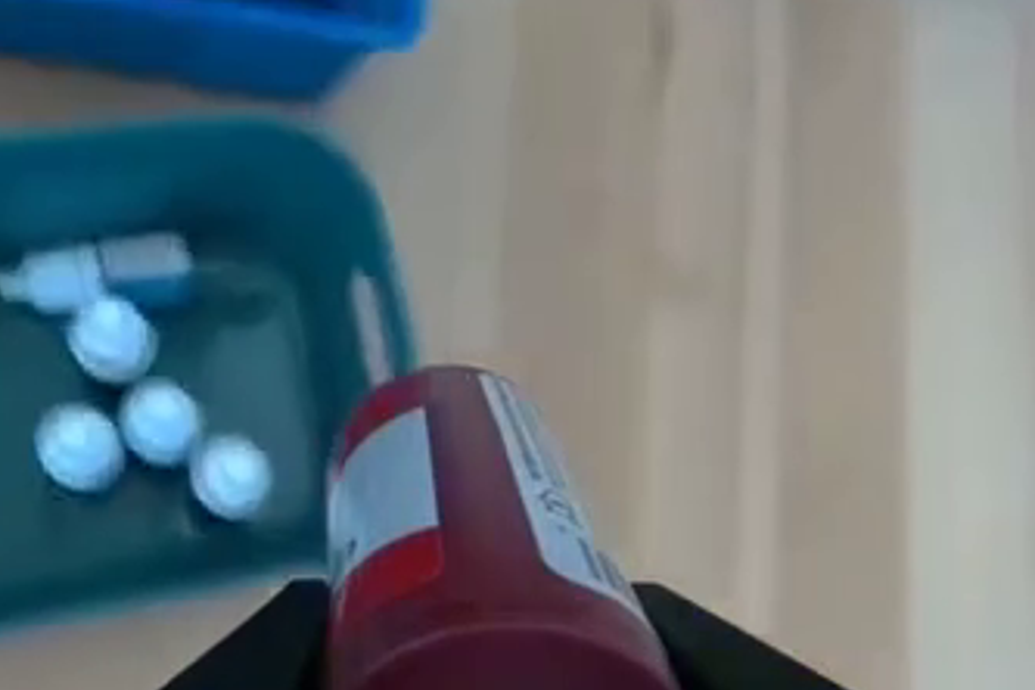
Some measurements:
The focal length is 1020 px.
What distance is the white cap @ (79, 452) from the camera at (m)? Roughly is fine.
~0.22m.
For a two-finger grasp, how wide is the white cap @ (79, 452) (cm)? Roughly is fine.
~2cm.
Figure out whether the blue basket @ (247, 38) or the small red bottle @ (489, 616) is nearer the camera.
The small red bottle.
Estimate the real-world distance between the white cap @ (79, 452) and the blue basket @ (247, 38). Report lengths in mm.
~106mm.
